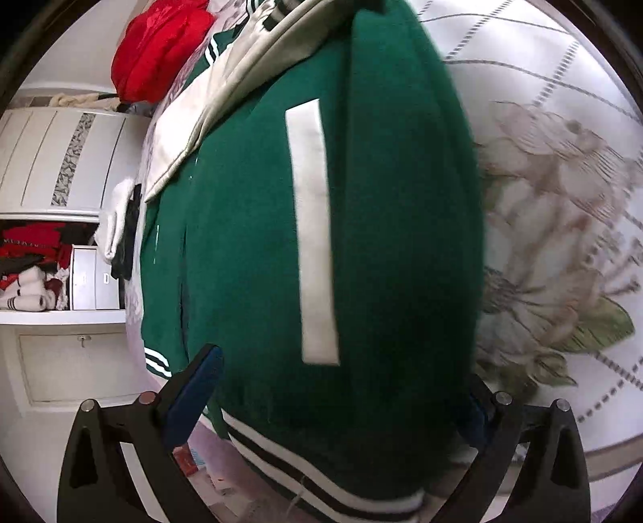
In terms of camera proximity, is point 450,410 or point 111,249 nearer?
point 450,410

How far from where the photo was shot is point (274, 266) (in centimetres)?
13.1

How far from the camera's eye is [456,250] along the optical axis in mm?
80

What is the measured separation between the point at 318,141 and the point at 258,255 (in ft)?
0.23

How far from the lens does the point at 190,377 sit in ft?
0.26

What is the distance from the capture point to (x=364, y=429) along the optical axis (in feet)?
0.32

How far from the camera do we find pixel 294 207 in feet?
0.41

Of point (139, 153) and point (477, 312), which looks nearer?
point (477, 312)

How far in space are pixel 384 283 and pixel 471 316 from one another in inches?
1.43

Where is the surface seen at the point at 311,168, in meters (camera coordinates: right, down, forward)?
(-0.005, -0.052, 0.119)

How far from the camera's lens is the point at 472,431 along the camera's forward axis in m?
0.06

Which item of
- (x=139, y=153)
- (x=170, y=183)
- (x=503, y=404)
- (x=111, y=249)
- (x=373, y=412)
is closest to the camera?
(x=503, y=404)

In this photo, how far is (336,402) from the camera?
4.17 inches

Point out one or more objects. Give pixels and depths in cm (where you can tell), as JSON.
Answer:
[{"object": "white wardrobe", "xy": [60, 161]}, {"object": "red garment", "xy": [161, 48]}, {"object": "green varsity jacket", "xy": [249, 250], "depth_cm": 14.2}, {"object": "floral quilted bedspread", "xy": [554, 225]}, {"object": "striped hem", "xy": [306, 467]}]

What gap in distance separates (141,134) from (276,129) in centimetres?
211.9

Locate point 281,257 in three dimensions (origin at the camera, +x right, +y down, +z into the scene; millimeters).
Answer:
(-21, -7, 129)

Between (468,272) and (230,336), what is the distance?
140 millimetres

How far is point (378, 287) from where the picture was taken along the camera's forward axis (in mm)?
95
